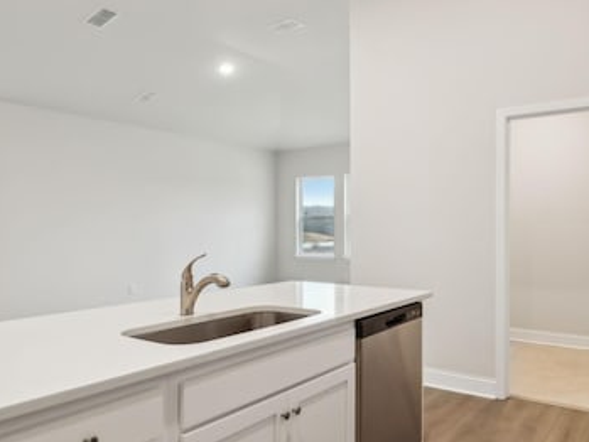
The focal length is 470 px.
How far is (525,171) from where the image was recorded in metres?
4.81

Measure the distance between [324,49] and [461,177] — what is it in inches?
97.7

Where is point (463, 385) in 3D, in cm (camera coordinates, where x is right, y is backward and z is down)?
(126, -334, 123)

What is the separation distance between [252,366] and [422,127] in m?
2.66

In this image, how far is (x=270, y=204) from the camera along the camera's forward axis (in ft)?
30.7

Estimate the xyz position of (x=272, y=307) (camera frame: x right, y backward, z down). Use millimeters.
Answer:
(-85, -2158, 395)

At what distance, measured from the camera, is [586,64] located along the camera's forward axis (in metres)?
2.86

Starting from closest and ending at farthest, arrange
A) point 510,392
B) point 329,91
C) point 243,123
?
point 510,392
point 329,91
point 243,123

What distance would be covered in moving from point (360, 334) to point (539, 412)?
179 cm

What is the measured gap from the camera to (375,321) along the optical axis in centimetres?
210

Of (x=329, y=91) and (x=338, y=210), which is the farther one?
(x=338, y=210)

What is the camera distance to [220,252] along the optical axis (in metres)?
8.34

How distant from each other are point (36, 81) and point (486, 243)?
503 centimetres

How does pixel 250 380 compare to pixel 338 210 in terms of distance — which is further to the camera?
pixel 338 210

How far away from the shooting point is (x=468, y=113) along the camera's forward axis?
133 inches

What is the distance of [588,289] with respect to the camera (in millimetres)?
4361

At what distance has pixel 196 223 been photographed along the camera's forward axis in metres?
8.01

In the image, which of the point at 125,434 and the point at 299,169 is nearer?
the point at 125,434

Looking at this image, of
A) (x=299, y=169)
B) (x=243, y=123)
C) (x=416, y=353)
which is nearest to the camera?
(x=416, y=353)

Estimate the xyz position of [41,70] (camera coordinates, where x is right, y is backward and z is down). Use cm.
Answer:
(-256, -539, -155)

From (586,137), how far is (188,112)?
5.10m

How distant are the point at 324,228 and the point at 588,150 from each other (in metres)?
5.07

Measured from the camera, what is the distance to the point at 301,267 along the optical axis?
9.01 metres
